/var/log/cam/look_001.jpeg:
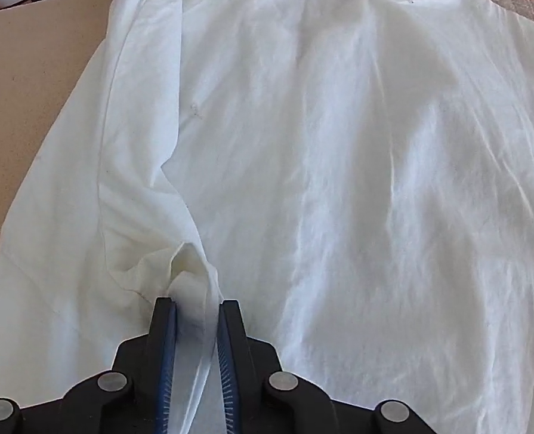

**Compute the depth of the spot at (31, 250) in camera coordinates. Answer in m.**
0.140 m.

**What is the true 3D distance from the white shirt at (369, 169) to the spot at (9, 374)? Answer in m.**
0.179 m.

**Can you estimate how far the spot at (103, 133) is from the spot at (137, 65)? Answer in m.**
0.042 m.

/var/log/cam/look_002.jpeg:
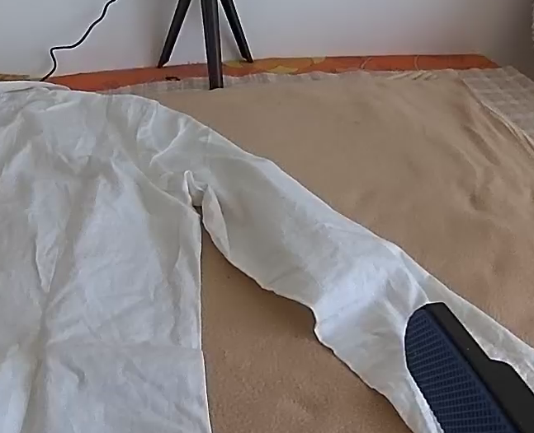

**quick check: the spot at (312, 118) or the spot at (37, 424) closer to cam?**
The spot at (37, 424).

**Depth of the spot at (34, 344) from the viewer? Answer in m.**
0.293 m.

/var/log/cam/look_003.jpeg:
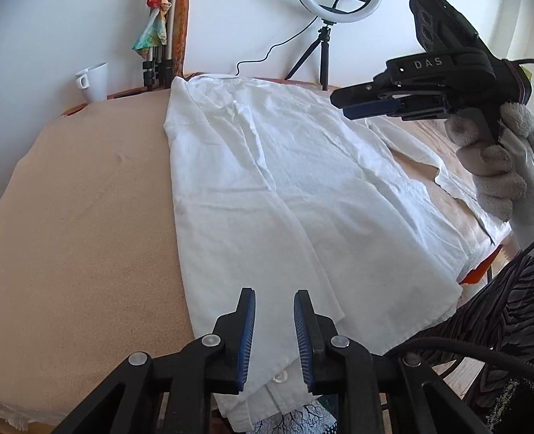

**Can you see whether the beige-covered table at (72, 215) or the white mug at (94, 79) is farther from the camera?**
The white mug.

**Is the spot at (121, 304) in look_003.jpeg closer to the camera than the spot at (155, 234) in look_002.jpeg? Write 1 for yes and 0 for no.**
1

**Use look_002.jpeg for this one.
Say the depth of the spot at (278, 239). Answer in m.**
0.358 m.

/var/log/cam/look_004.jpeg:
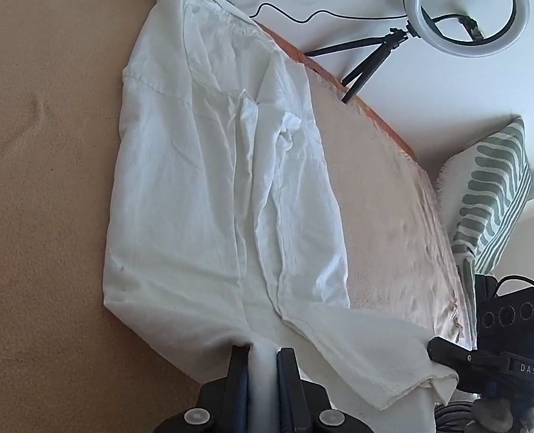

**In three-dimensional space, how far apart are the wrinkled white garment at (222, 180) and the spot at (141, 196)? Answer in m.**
0.071 m.

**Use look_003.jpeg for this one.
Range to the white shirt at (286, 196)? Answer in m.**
0.246 m.

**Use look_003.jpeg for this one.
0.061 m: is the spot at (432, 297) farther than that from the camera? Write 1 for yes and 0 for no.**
1

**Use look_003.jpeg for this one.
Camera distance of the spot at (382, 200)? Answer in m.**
0.243 m.

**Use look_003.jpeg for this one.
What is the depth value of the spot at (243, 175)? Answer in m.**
0.251 m.

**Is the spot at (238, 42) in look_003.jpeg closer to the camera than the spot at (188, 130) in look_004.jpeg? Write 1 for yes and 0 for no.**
0

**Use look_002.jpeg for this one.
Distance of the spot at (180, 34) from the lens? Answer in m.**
0.673 m.

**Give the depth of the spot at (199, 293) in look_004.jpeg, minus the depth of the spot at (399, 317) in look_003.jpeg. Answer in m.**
0.050 m.

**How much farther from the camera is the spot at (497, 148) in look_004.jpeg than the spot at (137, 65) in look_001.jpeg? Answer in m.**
0.656 m.

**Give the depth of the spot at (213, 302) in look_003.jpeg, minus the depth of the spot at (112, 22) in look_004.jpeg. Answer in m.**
-0.116 m.

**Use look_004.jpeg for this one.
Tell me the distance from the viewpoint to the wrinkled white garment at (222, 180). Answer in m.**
0.256 m.

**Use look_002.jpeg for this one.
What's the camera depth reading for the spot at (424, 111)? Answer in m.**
0.578 m.

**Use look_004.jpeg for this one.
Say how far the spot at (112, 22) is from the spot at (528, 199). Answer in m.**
1.585 m.

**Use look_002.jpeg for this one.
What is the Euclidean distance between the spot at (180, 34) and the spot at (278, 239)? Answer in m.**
0.435 m.

